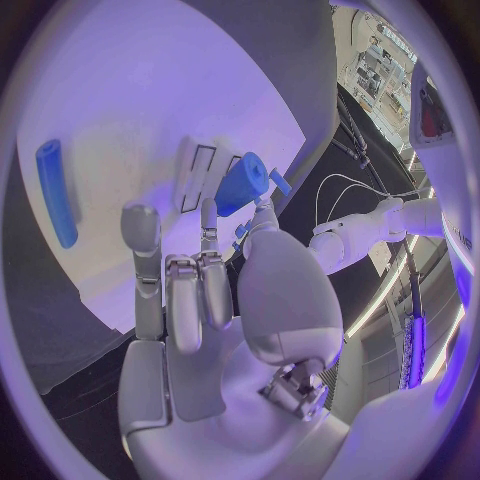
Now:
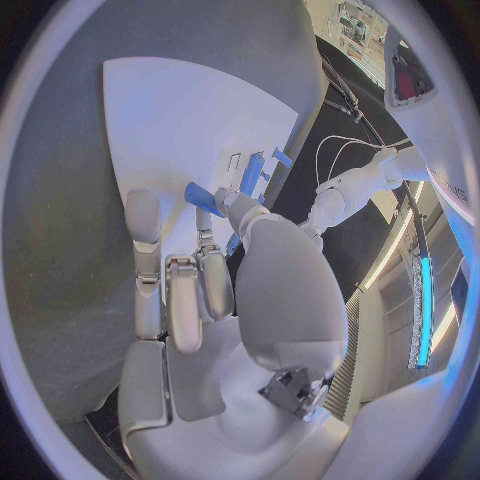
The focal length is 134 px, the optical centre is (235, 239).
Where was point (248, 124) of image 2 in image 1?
[238, 116]
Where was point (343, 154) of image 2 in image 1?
[346, 197]
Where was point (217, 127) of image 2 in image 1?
[182, 98]
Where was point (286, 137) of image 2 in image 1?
[289, 161]
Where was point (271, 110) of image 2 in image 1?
[274, 114]
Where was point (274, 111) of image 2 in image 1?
[278, 118]
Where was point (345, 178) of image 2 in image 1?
[347, 222]
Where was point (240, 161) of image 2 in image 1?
[219, 164]
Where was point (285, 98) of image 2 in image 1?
[294, 109]
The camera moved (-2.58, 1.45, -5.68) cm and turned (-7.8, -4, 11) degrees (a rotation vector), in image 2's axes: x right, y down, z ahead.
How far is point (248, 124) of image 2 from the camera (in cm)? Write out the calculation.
Same point in image 1: (238, 116)
Lens distortion: too large to triangulate
Estimated depth ≈ 14.7 cm
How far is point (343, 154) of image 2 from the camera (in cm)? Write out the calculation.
Same point in image 1: (346, 197)
Lens distortion: too large to triangulate
Estimated depth ≈ 54.2 cm
